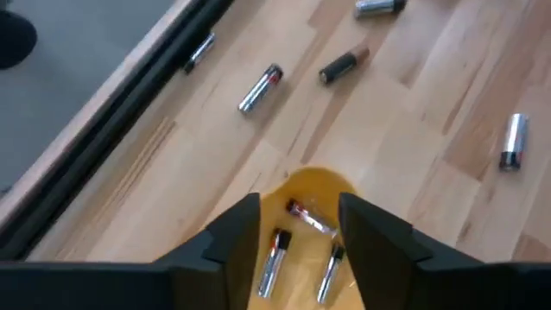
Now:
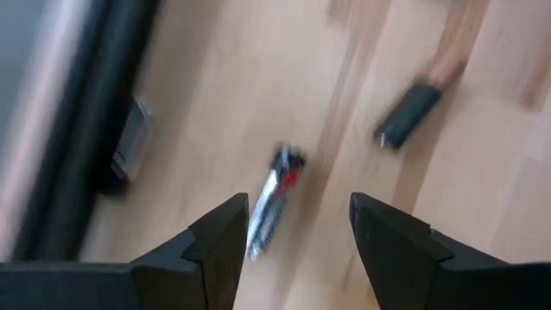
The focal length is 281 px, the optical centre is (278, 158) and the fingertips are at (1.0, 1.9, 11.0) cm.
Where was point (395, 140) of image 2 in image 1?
[329, 77]
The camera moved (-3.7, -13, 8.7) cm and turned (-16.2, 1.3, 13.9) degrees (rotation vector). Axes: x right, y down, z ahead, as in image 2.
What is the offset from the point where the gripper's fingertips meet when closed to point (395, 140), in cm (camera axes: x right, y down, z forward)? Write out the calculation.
In image 1: (329, 77)
Lens distortion: small
With the camera's turn undone = (329, 77) rotated by (16.2, -1.3, -13.9) degrees = (295, -29)
Disparity in y = -29 - 140 = -169 px
Pixels from centre = -29 - 158 = -187 px
Depth = (focal length · move down - pixels from centre · move ahead) / disparity = (281 · (-13) - (-187) · 8.7) / (-169) = (-3653 - (-1626.9)) / (-169) = -2026.1 / (-169) = 12.0 cm
Right of the camera = (x - centre x) · depth / focal length = (395 - 278) · 12.0 / 281 = 5.0 cm
Down from the camera = (y - centre y) · depth / focal length = (140 - 158) · 12.0 / 281 = -0.8 cm
From the fingertips = (right, down, depth) - fingertips = (5.0, -0.8, 12.0) - (1.0, 1.9, 11.0) = (4.0, -2.7, 1.0) cm
Would closing now pinch that exact spot? no
